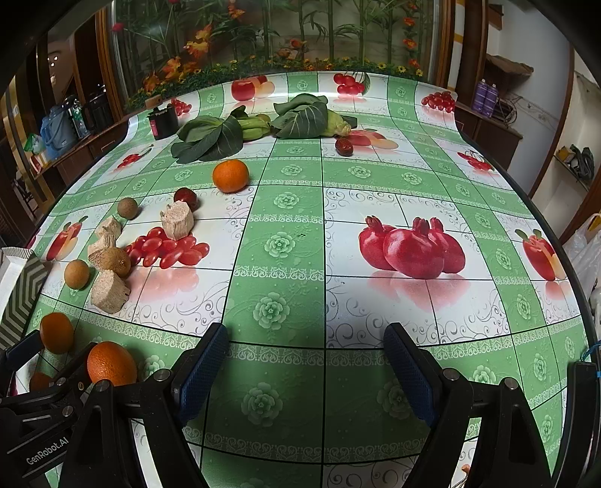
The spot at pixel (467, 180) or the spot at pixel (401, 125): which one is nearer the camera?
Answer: For the spot at pixel (467, 180) versus the spot at pixel (401, 125), closer to the camera is the spot at pixel (467, 180).
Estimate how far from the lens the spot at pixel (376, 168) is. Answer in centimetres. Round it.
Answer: From the viewpoint of this photo, the spot at pixel (376, 168) is 23 cm away.
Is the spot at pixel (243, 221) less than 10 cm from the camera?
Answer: No
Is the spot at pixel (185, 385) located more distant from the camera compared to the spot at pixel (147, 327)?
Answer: No
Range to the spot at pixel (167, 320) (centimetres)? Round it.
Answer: Relative to the camera, the spot at pixel (167, 320) sits at a depth of 12 cm.
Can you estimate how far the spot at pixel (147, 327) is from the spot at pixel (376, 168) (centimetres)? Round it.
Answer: The estimated distance from the spot at pixel (147, 327) to the spot at pixel (376, 168) is 25 cm.
